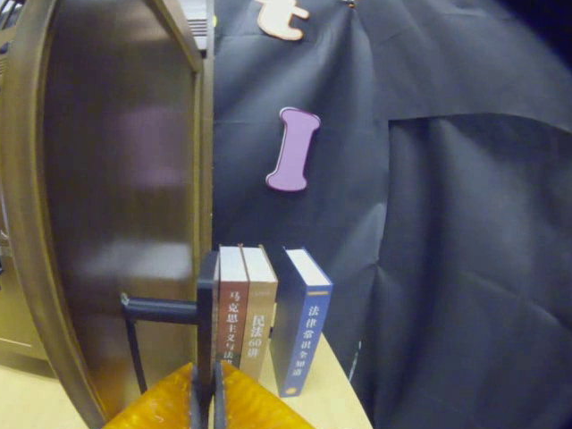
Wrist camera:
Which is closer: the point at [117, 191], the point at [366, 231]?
the point at [117, 191]

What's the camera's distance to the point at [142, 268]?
0.152 m

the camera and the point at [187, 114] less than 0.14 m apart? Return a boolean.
false

